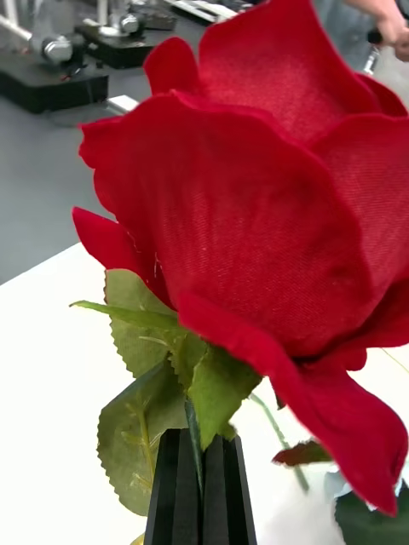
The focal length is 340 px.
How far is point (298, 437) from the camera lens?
0.391 metres

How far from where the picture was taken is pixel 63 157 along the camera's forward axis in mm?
1989

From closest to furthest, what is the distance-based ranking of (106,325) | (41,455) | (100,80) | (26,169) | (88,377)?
1. (41,455)
2. (88,377)
3. (106,325)
4. (26,169)
5. (100,80)

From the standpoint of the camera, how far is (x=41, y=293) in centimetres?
44.0

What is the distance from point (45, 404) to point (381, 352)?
1.556 feet

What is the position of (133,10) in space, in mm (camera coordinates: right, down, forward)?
(-797, -3018, 3794)

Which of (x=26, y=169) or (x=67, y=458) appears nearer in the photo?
(x=67, y=458)

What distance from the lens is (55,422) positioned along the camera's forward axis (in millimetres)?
341

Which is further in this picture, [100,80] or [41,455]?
[100,80]

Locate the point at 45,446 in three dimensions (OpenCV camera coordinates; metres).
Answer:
(-0.154, 0.171, 0.324)

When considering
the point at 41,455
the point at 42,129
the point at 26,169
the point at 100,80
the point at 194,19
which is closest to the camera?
the point at 41,455

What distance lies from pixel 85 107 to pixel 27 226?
1.379 m

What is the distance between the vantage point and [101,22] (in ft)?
10.975

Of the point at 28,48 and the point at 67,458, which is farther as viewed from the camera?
the point at 28,48

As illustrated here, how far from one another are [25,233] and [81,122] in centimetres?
118.8

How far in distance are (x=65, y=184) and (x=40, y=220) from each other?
32.5 centimetres

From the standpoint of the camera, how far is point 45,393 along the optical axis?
14.05 inches

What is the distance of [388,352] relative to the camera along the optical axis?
0.519 m

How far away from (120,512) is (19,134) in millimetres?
2292

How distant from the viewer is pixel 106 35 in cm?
318.7

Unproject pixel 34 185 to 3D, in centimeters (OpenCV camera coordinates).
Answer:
(-89.3, -46.5, 176.2)

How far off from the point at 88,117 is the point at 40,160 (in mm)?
670

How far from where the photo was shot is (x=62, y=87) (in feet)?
7.356
